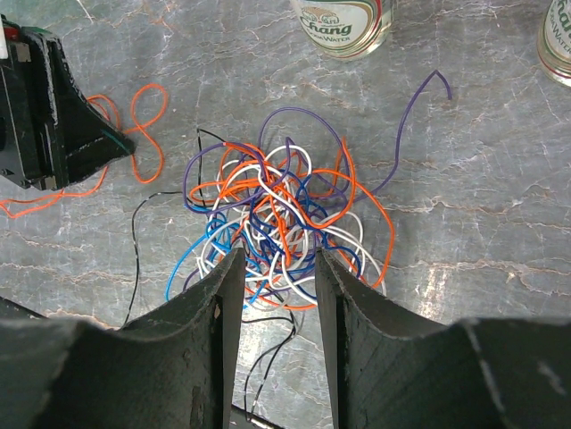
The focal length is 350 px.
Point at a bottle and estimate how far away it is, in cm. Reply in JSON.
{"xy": [348, 29], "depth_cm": 20.6}
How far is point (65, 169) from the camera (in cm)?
24.0
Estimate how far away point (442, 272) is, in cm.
22.9
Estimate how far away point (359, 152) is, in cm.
25.0
